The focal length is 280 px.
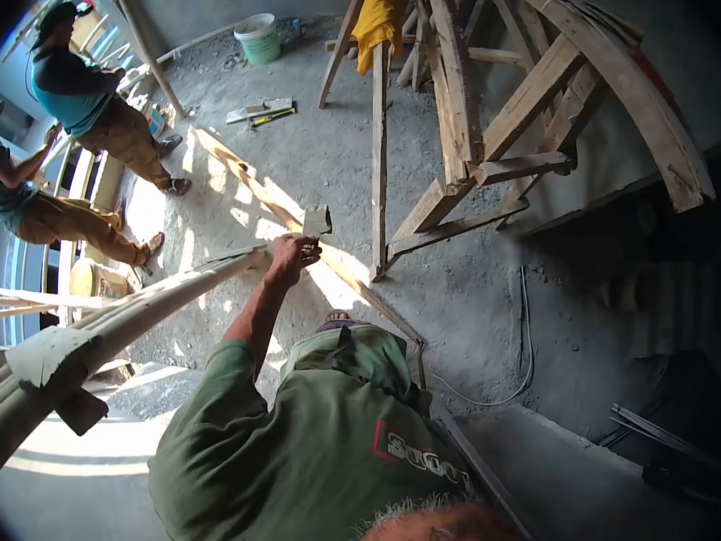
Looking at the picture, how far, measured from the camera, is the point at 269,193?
56.33 inches

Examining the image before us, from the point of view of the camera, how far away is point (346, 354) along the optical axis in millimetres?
544

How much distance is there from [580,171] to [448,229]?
1.979 feet

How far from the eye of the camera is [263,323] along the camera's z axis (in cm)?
44.6

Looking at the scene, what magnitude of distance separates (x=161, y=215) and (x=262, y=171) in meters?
0.727

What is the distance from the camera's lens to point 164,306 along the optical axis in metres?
0.511

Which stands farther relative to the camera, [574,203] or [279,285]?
[574,203]

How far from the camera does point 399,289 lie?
1407 millimetres

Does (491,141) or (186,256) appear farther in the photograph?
(186,256)

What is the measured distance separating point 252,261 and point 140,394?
89.6cm

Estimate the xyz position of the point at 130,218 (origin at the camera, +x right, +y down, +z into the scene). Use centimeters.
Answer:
(-157.8, -37.7, 140.7)

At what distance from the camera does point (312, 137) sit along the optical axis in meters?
1.500

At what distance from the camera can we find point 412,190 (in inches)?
57.52

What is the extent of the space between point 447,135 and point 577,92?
0.379m

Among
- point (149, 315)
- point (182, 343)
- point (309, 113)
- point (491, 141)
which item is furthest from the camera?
point (309, 113)

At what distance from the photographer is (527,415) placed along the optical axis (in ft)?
3.650

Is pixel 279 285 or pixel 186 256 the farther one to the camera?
pixel 186 256

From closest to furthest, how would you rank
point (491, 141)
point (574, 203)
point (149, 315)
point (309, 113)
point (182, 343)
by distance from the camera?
point (149, 315), point (491, 141), point (574, 203), point (182, 343), point (309, 113)

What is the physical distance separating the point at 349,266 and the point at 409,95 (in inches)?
47.10

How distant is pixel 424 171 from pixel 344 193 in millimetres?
478

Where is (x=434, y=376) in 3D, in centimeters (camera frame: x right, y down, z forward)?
(39.7, 56.5, 137.3)

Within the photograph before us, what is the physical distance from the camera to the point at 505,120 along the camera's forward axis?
0.462 metres

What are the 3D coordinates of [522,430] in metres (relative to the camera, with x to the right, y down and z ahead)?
(0.751, 0.726, 0.964)
